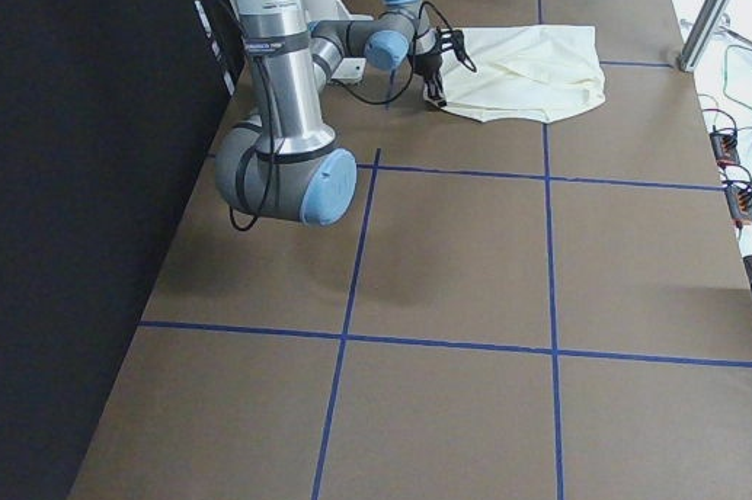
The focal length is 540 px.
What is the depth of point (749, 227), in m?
1.273
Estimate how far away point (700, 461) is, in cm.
90.1
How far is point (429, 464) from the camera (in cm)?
89.8
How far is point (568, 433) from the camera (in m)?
0.927
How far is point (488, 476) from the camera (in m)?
0.888
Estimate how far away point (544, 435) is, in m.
0.925
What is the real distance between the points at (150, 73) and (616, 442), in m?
1.114
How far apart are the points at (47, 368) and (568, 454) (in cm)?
86.2
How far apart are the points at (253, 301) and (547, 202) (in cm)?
65.0
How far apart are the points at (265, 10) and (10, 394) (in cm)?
67.8
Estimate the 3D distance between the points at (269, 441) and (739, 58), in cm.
161.1
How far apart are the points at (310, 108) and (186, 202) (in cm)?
63.1
